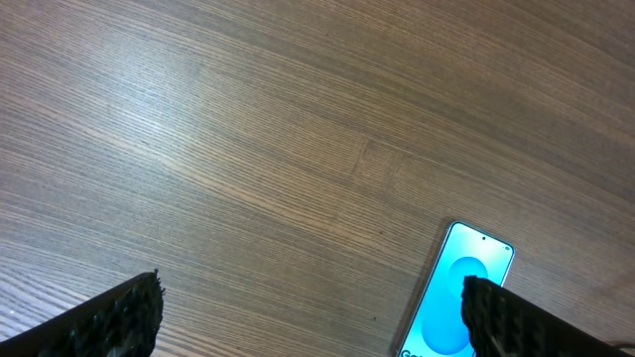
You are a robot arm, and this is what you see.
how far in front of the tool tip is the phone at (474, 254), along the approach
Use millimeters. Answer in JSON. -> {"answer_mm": 172}
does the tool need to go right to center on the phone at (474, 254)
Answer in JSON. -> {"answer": true}
